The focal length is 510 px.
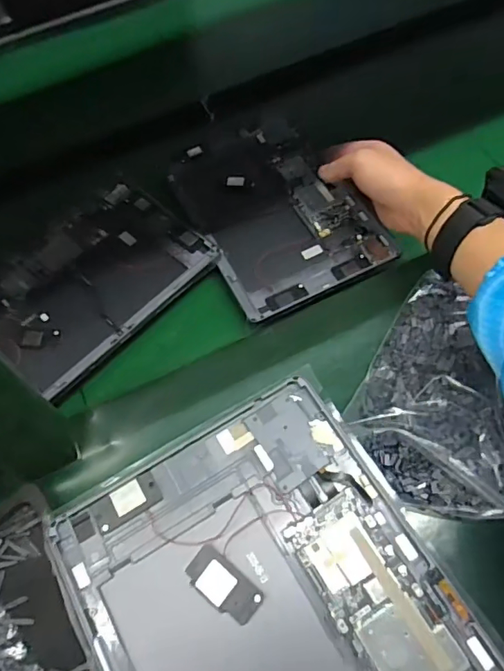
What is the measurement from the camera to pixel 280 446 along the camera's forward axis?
287 millimetres

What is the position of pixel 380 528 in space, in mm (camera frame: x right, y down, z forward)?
(68, 102, 268)

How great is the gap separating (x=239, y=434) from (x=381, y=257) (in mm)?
281

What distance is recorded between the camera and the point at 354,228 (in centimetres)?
52.0

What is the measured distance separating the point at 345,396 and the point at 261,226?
0.208 metres

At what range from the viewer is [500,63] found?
2.489 ft

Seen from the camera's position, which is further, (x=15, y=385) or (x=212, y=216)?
(x=212, y=216)

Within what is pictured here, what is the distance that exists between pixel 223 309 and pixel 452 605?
0.322 m

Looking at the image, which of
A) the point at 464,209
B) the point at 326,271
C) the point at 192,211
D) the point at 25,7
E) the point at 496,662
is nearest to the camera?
the point at 496,662

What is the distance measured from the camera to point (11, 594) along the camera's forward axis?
373 millimetres

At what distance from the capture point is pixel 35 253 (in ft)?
1.714

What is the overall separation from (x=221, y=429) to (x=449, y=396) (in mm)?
221

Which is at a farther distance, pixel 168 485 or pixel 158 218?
pixel 158 218

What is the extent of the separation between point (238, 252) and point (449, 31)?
0.566 metres

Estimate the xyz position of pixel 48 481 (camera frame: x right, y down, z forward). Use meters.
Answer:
(-0.165, 0.118, 0.410)

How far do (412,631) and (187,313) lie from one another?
12.88 inches

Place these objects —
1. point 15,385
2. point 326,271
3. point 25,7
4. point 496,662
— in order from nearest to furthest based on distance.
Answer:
1. point 496,662
2. point 15,385
3. point 326,271
4. point 25,7

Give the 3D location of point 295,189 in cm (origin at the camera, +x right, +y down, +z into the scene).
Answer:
(4.7, -15.9, 55.1)

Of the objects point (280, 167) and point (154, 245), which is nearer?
point (154, 245)

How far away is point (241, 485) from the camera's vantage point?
11.11 inches

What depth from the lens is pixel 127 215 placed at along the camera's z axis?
1.777ft

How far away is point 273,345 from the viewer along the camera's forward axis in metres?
0.460

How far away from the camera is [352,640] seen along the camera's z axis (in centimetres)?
24.8
